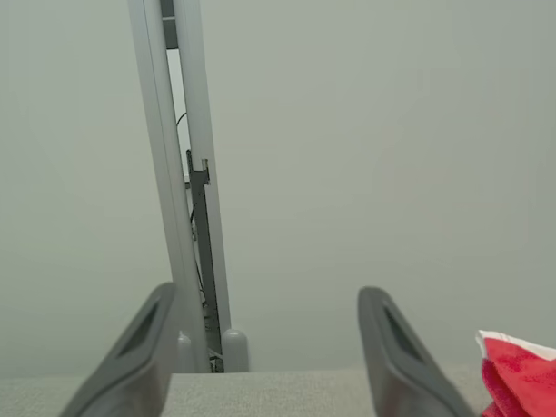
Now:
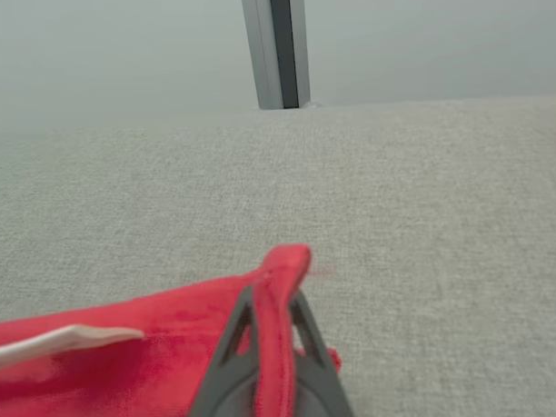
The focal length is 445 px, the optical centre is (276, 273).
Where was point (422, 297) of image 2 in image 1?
out of view
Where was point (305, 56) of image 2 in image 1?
[225, 289]
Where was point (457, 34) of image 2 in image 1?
[358, 275]
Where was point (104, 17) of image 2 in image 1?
[34, 251]
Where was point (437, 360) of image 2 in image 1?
out of view
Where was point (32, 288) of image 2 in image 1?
out of view
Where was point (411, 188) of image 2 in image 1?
out of view
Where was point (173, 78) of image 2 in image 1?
[98, 304]
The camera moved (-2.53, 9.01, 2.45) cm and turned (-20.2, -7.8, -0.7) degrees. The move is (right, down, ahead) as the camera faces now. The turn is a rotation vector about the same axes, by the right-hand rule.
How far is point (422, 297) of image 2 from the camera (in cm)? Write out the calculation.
Same point in image 1: out of view, so can't triangulate
Depth ≈ 16.8 cm
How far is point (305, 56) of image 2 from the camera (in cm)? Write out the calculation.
Same point in image 1: (225, 289)
Lens distortion: small
With the camera's turn undone = (225, 289) rotated by (20.2, 7.8, 0.7) degrees = (286, 127)
Disparity in y = 127 - 56 = 71 px
Pixels from centre = 127 - 273 = -146 px
Depth = (focal length × move down - pixels from centre × move ahead) / disparity = (445 × 9.01 - (-146) × 2.45) / 71 = (4009.45 - (-357.7)) / 71 = 4367.15 / 71 = 61.5 cm
